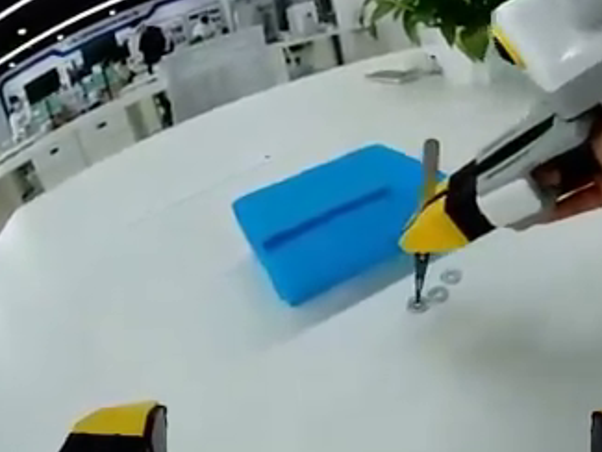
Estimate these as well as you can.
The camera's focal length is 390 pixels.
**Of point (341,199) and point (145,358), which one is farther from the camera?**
point (341,199)

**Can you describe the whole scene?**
On a large white table, a white, black and yellow gripper holds metal tweezers pointing down at one of a few small metal rings beside a grooved blue block. A green plant stands at the far side of the table. Behind it is a bright room with workbenches, screens and people.

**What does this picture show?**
A yellow-tipped gripper holds metal tweezers over small ring-shaped pieces on a white table, next to a blue block.

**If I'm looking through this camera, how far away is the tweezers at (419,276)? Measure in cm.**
26.0 cm

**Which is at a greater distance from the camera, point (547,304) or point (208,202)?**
point (208,202)

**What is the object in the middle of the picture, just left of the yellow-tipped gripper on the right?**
It is a bright blue block with a long groove in its top.

